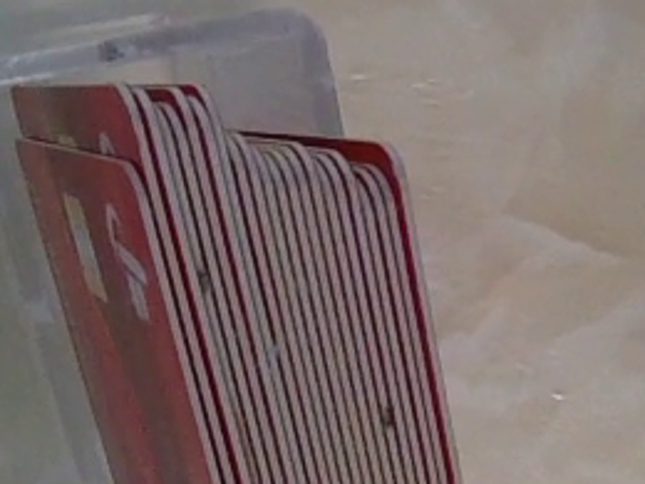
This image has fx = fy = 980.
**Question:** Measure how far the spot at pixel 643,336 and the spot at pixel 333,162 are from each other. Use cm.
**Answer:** 10.4 cm.

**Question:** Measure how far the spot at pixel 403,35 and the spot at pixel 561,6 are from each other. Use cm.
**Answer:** 2.6 cm.

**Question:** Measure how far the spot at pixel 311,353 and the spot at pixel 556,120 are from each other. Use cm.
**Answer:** 8.9 cm.

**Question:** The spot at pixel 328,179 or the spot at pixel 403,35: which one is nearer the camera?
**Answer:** The spot at pixel 328,179.

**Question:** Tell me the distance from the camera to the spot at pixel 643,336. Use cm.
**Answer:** 16.5 cm.

